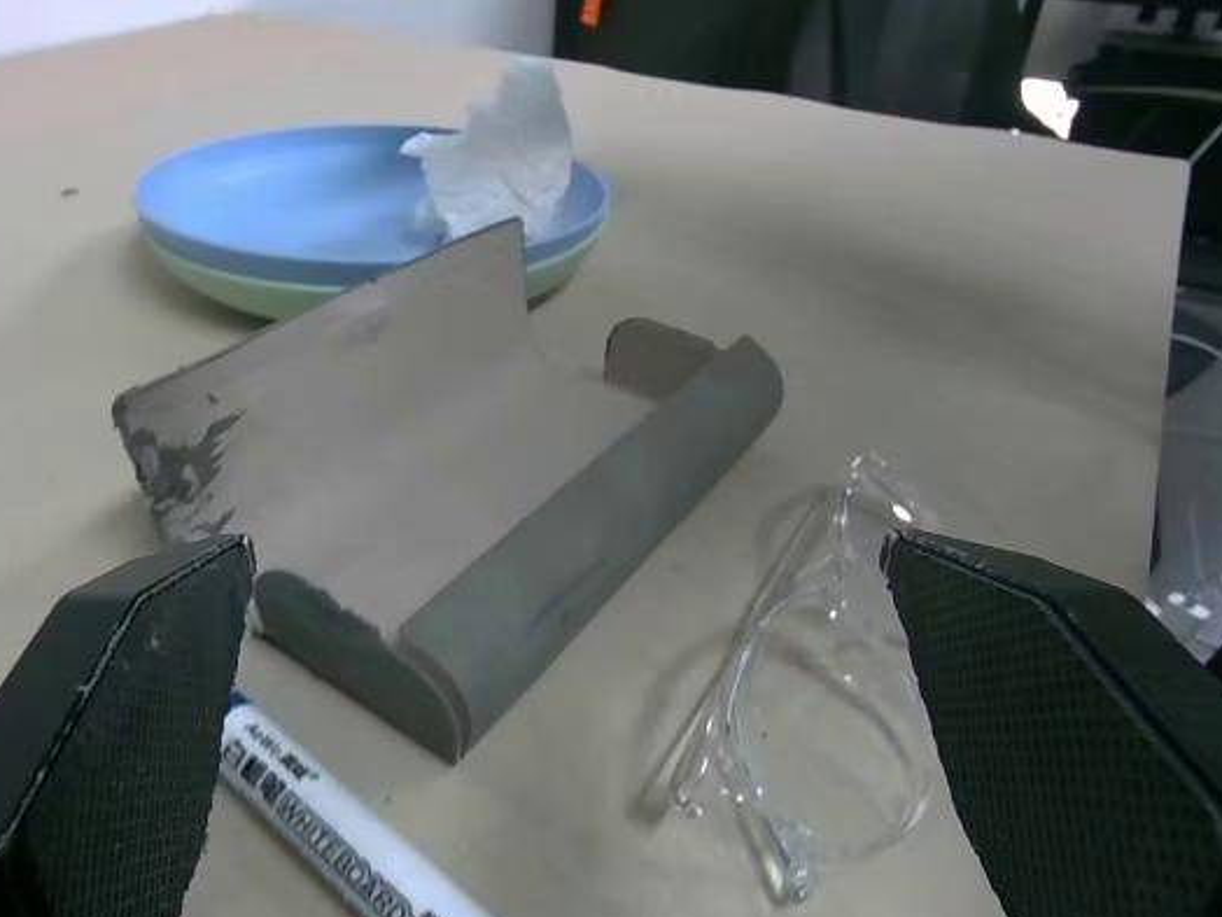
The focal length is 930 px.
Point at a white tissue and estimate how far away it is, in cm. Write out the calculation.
Position in the image: (502, 169)
Endpoints: (424, 174), (569, 139)
Size in the image = √((569 - 424)² + (174 - 139)²) = 149 px
True size ≈ 5.6 cm
Distance = focal length · true size / size in the image = 930 · 5.6 / 149 = 35.0 cm
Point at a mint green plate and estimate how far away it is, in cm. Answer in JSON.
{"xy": [248, 295], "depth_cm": 30.6}
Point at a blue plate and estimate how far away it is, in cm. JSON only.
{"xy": [311, 204], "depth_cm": 39.7}
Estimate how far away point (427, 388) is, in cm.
25.7
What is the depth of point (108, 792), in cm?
6.7
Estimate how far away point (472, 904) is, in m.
0.138
